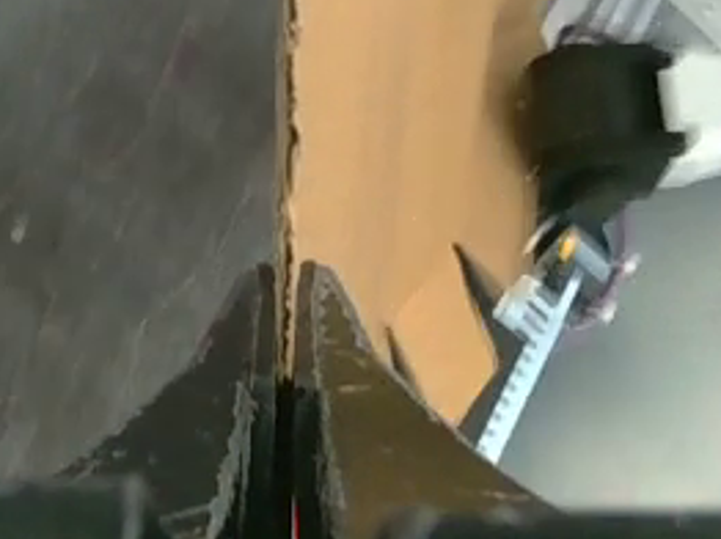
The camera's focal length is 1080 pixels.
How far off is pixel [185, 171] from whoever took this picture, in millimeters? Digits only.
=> 574
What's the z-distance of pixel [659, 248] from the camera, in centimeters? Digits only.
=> 73.5
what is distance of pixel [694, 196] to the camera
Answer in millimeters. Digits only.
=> 765
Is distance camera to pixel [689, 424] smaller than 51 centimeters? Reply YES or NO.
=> NO.
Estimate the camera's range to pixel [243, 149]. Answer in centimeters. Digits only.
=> 59.5
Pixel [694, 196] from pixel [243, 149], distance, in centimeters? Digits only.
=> 34.3
